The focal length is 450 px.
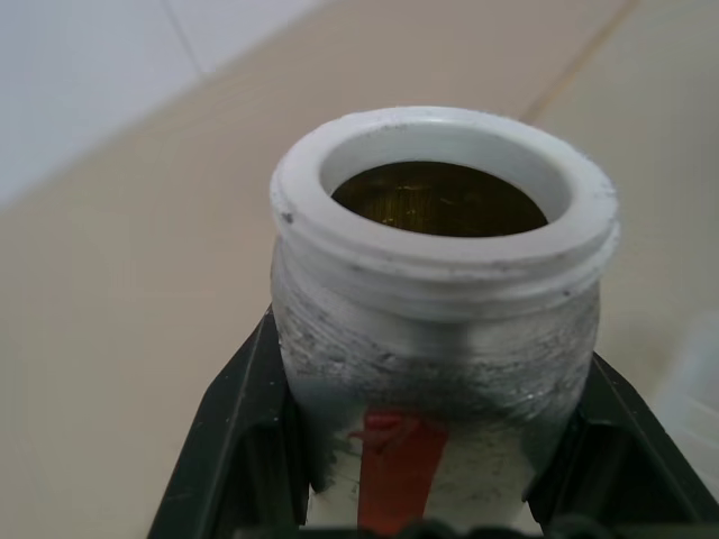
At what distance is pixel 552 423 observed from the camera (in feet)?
0.198

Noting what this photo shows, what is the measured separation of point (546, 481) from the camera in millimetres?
68

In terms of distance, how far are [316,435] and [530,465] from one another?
0.031 m

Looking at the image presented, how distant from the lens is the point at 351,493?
6.6 cm

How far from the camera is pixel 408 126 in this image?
0.065 meters

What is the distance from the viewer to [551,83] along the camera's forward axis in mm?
348

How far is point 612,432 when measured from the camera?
2.38 inches

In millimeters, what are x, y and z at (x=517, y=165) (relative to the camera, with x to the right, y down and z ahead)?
(23, -16, 64)

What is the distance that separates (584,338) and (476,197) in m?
0.026

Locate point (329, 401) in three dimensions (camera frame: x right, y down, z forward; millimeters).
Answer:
(-4, 17, 59)

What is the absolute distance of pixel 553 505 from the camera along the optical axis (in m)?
0.068

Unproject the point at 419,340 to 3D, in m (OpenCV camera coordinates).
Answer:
(0.007, 0.008, 0.052)

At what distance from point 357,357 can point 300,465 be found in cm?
2.4

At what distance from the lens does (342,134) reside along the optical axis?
62mm

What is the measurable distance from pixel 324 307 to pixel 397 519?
36 mm

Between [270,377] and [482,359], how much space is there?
0.031 m

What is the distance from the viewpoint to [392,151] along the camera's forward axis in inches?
2.60
